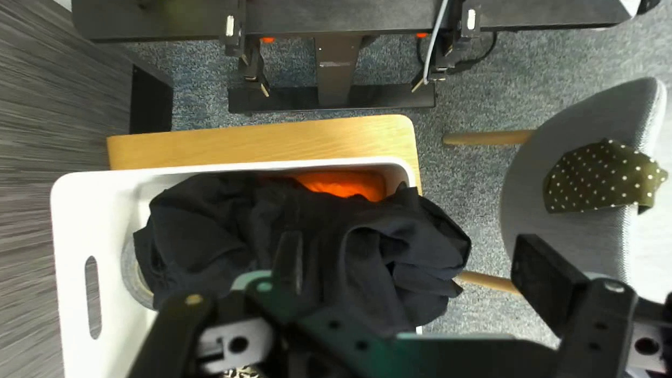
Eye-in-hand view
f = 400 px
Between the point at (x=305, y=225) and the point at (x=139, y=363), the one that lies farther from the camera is the point at (x=305, y=225).
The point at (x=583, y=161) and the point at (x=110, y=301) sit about 615 millimetres from each other.
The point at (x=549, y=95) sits 1246 millimetres from the camera.
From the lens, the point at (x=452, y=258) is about 374 millimetres away.
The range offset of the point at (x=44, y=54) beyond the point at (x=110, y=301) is 163 millimetres.
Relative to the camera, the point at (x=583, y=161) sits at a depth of 492 millimetres.
